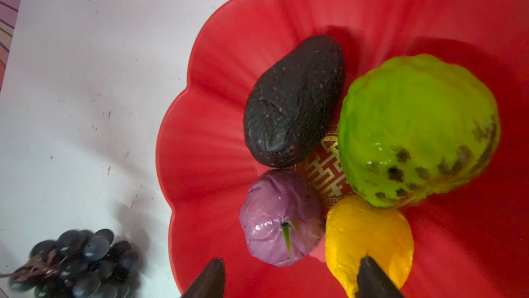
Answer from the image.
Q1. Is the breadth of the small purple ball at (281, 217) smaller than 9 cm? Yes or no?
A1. yes

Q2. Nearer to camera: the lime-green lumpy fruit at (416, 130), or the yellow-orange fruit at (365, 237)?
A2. It's the lime-green lumpy fruit.

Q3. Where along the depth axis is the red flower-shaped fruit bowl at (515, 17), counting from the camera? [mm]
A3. It's roughly 112 mm from the lens.

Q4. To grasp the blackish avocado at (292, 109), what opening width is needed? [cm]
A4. 5.3 cm or so.

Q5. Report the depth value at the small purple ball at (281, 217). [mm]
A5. It's roughly 139 mm from the lens.

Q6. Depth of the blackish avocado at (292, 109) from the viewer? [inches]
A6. I'd say 5.6 in.

